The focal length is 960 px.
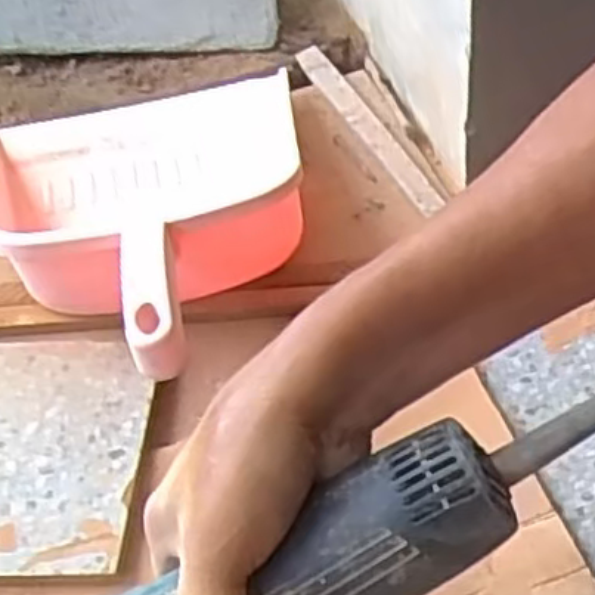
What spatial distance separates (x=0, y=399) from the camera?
1.966ft

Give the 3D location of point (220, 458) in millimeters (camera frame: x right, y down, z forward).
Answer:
(-28, 60, 363)

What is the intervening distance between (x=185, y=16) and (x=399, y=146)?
208mm

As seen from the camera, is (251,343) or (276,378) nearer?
(276,378)

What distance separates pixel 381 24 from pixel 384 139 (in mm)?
93

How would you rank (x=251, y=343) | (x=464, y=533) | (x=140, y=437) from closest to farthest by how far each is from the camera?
1. (x=464, y=533)
2. (x=140, y=437)
3. (x=251, y=343)

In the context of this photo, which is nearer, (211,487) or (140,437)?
(211,487)

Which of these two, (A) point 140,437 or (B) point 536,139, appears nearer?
(B) point 536,139

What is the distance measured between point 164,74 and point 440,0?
251 millimetres

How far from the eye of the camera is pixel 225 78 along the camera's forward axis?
0.772 meters

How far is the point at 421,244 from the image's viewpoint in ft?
1.216

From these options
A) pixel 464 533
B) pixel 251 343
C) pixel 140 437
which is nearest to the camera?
pixel 464 533

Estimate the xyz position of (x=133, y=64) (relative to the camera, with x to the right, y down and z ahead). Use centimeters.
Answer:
(-12.4, -17.9, 78.8)

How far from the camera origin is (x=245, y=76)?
769mm

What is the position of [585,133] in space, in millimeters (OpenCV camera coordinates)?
(109, -62, 360)

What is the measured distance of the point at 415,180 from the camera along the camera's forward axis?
2.234 ft

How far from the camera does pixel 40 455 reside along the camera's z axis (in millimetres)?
568

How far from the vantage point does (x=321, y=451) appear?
374 mm

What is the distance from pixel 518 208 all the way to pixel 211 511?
0.162 metres

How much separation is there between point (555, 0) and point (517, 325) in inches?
11.52

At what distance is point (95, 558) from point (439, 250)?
0.885ft

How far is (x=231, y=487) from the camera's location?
0.357 metres

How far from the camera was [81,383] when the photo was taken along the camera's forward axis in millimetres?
599
